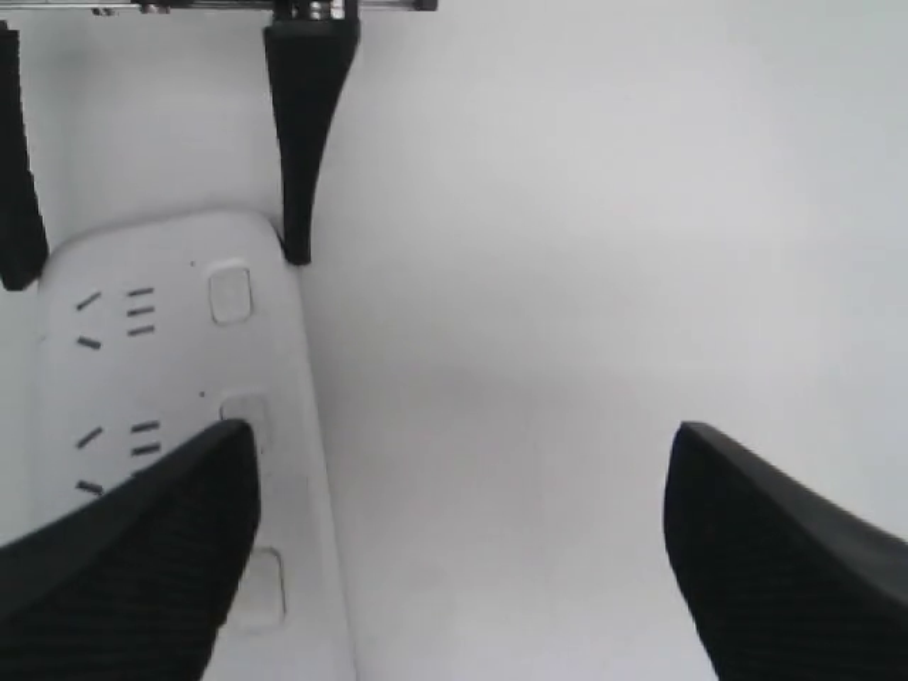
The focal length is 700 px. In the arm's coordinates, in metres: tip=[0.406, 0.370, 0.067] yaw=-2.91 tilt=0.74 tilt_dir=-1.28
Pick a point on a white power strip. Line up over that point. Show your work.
White power strip: at (175, 334)
Spot straight below the gripper: (465, 537)
Offset right in the picture ≈ -0.083 m
Offset up in the picture ≈ 0.052 m
Picture right, in the arm's axes = (cos(yaw), sin(yaw)) = (cos(-2.91), sin(-2.91)) = (-0.973, -0.230)
Picture up, in the arm's axes = (-sin(yaw), cos(yaw)) = (0.230, -0.973)
Move = offset right × picture right + offset up × picture up = -0.083 × (-0.973, -0.230) + 0.052 × (0.230, -0.973) = (0.093, -0.032) m
Goal = tip + move = (0.406, 0.370) + (0.093, -0.032) = (0.499, 0.338) m
Length of the move = √(0.093² + (-0.032)²) = 0.098 m
Lined up before the move (within 0.02 m)? 0.098 ≥ 0.02, so no
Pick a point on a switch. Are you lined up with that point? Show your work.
Switch: at (229, 284)
Spot straight below the gripper: (465, 537)
Offset right in the picture ≈ -0.070 m
Offset up in the picture ≈ 0.069 m
Picture right, in the arm's axes = (cos(yaw), sin(yaw)) = (cos(-2.91), sin(-2.91)) = (-0.973, -0.230)
Picture up, in the arm's axes = (-sin(yaw), cos(yaw)) = (0.230, -0.973)
Move = offset right × picture right + offset up × picture up = -0.070 × (-0.973, -0.230) + 0.069 × (0.230, -0.973) = (0.084, -0.051) m
Goal = tip + move = (0.406, 0.370) + (0.084, -0.051) = (0.490, 0.319) m
Length of the move = √(0.084² + (-0.051)²) = 0.098 m
Lined up (within 0.02 m)? 0.098 ≥ 0.02, so no
